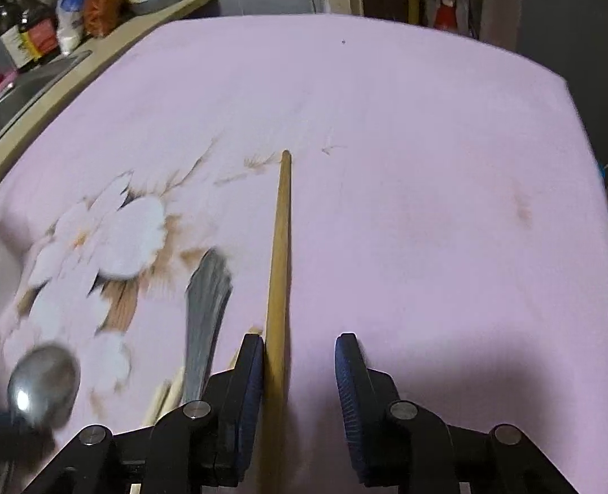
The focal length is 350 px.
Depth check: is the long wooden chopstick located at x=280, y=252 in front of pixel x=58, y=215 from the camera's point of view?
Yes

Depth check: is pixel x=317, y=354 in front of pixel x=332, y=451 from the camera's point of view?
No

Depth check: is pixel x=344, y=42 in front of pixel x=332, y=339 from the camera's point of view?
No

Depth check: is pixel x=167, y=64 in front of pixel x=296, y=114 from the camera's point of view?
No

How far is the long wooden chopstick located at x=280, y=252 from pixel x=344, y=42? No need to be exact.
21 cm

